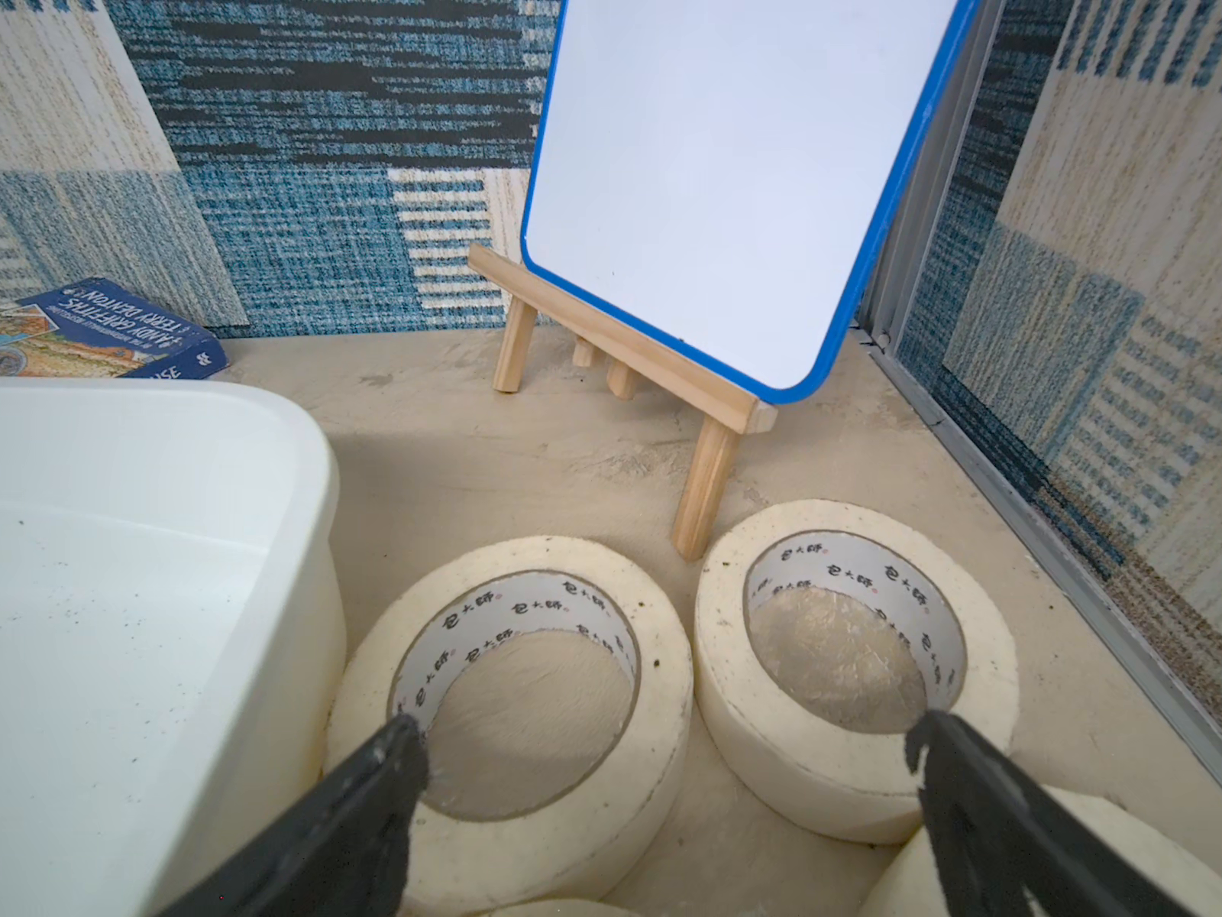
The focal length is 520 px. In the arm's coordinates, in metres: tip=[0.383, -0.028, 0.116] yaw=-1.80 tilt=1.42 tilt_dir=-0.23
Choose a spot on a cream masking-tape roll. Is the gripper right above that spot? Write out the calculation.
Cream masking-tape roll: at (1184, 876)
Going straight down, the gripper lands: below the picture
Gap right in the picture ~ 0.137 m
Gap up in the picture ~ 0.004 m
Picture right, in the arm's axes = (cos(yaw), sin(yaw)) = (cos(-1.80), sin(-1.80)) = (-0.227, -0.974)
Picture up, in the arm's axes = (-sin(yaw), cos(yaw)) = (0.974, -0.227)
Move = gap right * picture right + gap up * picture up = 0.137 * (-0.227, -0.974) + 0.004 * (0.974, -0.227) = (-0.027, -0.134) m
Target = tip + move = (0.383, -0.028) + (-0.027, -0.134) = (0.356, -0.162) m
Distance to move = sqrt((-0.027)**2 + (-0.134)**2) = 0.137 m
Lined up (within 0.02 m)? 0.137 >= 0.02, so no
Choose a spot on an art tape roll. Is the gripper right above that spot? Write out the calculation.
Art tape roll: at (528, 584)
Going straight down, the gripper lands: below the picture
Gap right in the picture ~ -0.059 m
Gap up in the picture ~ 0.091 m
Picture right, in the arm's axes = (cos(yaw), sin(yaw)) = (cos(-1.80), sin(-1.80)) = (-0.227, -0.974)
Picture up, in the arm's axes = (-sin(yaw), cos(yaw)) = (0.974, -0.227)
Move = gap right * picture right + gap up * picture up = -0.059 * (-0.227, -0.974) + 0.091 * (0.974, -0.227) = (0.102, 0.037) m
Target = tip + move = (0.383, -0.028) + (0.102, 0.037) = (0.485, 0.009) m
Distance to move = sqrt(0.102**2 + 0.037**2) = 0.109 m
Lined up (within 0.02 m)? 0.109 >= 0.02, so no
